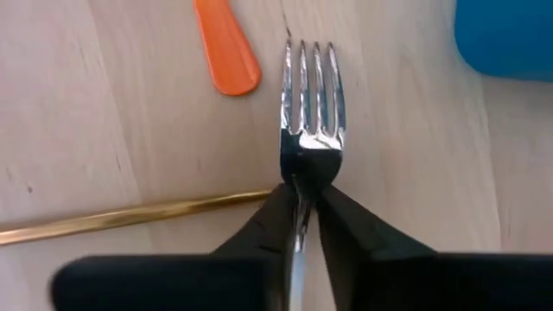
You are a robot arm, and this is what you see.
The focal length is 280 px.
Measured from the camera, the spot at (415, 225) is 11.0 centimeters away.
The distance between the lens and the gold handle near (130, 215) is 9.8 centimeters.
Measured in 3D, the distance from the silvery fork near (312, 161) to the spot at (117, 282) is 6.6 centimeters.
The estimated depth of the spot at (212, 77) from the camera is 9.5 centimeters.
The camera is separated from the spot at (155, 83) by 9.5 centimeters.
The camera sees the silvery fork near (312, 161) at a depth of 9.2 centimeters.
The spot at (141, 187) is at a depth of 9.8 centimeters.
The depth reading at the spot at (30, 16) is 9.0 centimeters.
